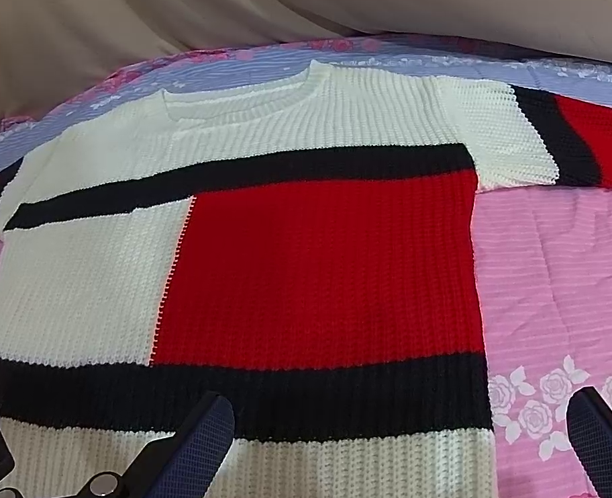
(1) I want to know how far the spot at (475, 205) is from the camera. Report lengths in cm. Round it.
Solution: 31cm
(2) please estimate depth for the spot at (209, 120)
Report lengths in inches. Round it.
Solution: 17in
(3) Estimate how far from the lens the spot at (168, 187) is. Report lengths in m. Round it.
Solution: 0.37m
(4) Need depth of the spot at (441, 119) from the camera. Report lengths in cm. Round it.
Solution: 38cm
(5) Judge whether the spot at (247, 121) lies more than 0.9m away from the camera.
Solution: nope
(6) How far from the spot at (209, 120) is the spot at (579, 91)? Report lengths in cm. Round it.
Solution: 45cm
